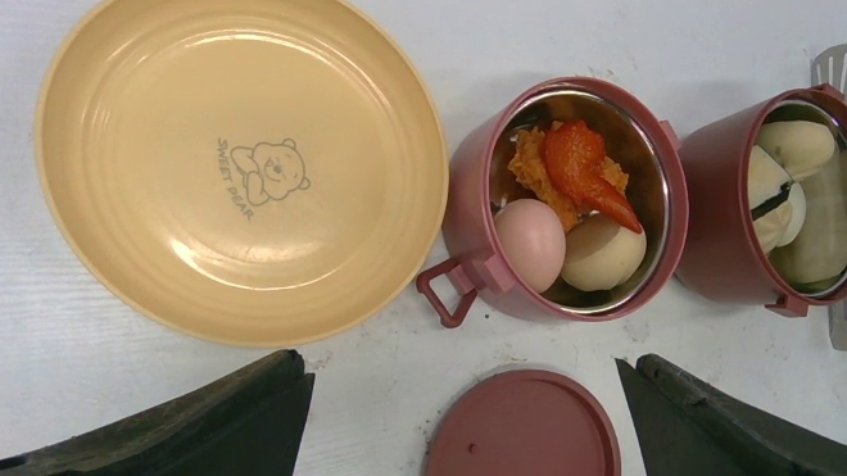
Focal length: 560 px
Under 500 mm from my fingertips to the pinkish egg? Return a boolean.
True

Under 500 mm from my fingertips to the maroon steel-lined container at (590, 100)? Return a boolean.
True

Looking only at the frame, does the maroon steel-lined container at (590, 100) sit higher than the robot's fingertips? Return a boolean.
True

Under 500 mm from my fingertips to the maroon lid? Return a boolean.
True

